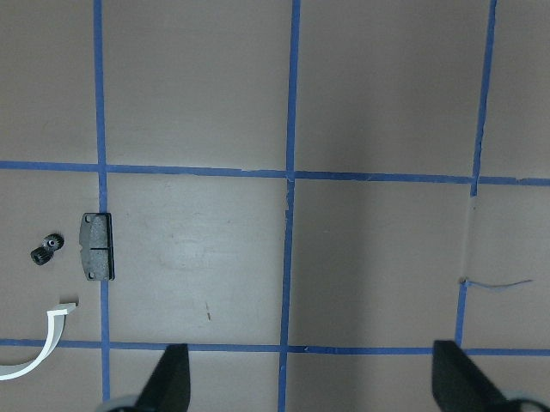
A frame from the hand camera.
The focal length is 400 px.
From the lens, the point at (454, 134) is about 20.2 in away.
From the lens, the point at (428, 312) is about 21.4 in away.
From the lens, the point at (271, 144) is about 20.1 in away.
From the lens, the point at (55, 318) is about 20.1 in away.
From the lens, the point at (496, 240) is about 21.0 in away.
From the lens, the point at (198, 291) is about 21.0 in away.
